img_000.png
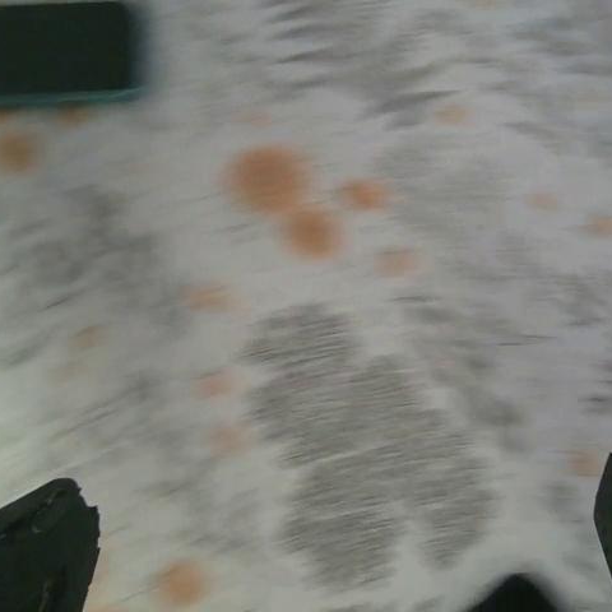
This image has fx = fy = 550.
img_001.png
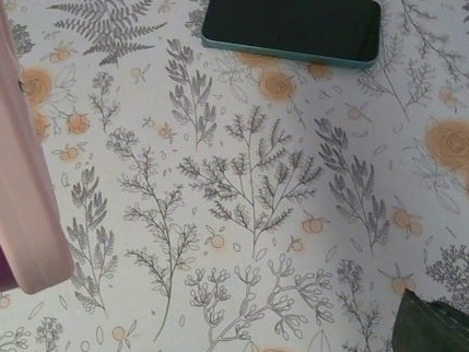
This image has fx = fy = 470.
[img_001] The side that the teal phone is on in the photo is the right.
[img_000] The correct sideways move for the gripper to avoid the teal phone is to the right.
